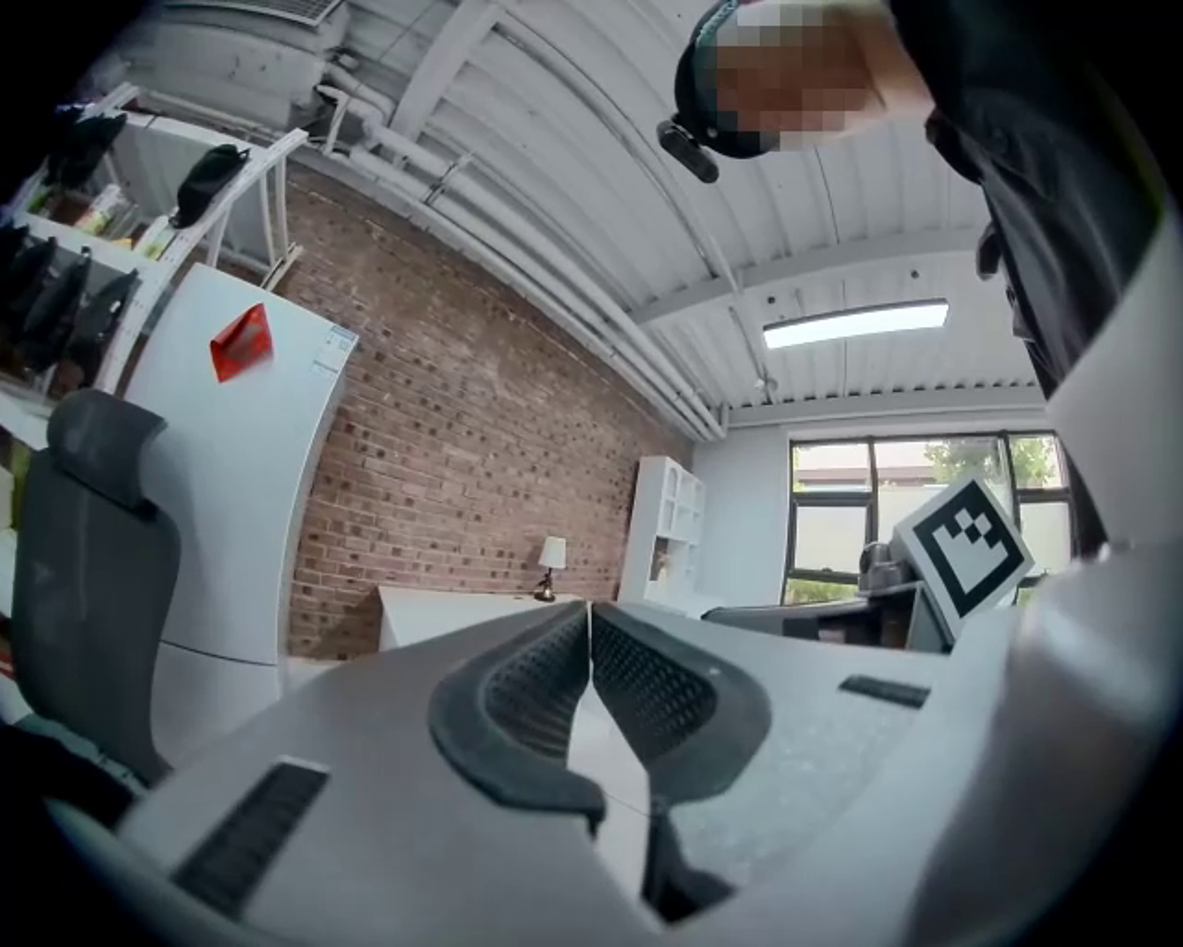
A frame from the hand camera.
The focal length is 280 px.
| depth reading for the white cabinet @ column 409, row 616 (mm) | 833 |
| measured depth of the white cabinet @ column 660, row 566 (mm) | 2458 |
